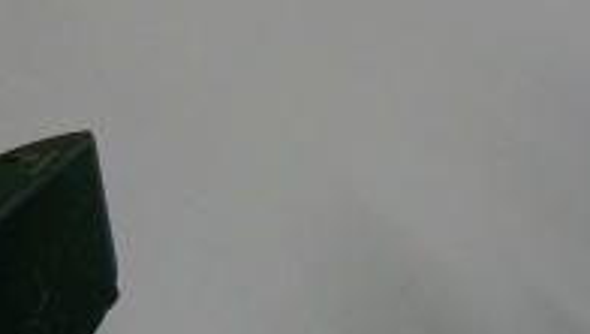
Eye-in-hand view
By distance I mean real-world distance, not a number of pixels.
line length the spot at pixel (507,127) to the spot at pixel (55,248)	12.3 cm
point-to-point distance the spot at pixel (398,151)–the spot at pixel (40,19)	15.0 cm
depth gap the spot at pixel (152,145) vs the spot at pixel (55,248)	11.6 cm
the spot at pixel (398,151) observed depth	17.2 cm
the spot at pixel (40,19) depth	25.1 cm
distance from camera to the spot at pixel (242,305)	15.6 cm
